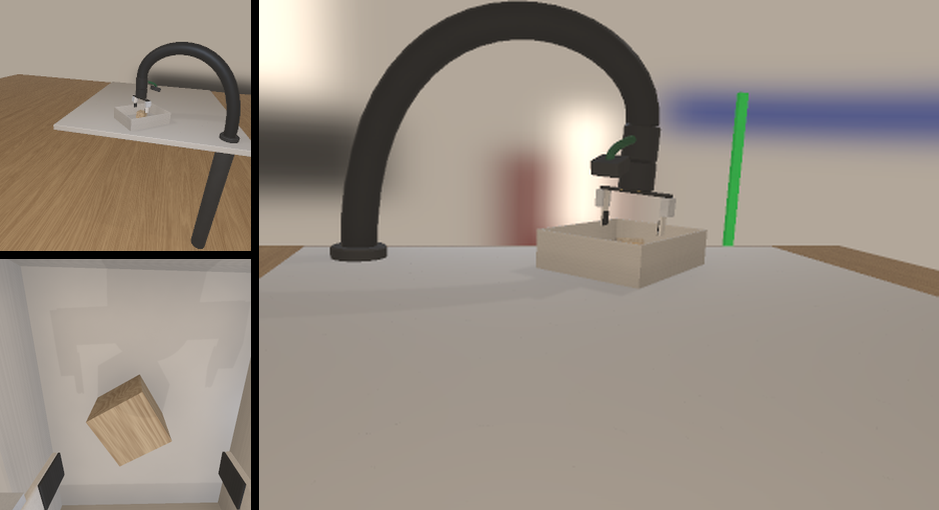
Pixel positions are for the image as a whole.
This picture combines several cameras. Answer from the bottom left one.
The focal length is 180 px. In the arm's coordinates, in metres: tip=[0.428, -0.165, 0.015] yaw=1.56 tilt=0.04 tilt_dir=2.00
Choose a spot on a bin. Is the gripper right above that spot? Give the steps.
Bin: pixel (162, 331)
Spot straight below the gripper: (140, 448)
Error right in the image ~ 0.022 m
Error up in the image ~ 0.084 m
Image right, in the arm's axes = (cos(yaw), sin(yaw)) = (cos(1.56), sin(1.56)) = (0.011, 1.000)
Image up, in the arm's axes = (-sin(yaw), cos(yaw)) = (-1.000, 0.011)
Move = error right * image right + error up * image up = 0.022 * (0.011, 1.000) + 0.084 * (-1.000, 0.011) = (-0.084, 0.023) m
New position = tip + move = (0.428, -0.165) + (-0.084, 0.023) = (0.344, -0.142) m
Length of the move = sqrt((-0.084)**2 + 0.023**2) = 0.087 m
Lined up (within 0.02 m)? 0.087 >= 0.02, so no
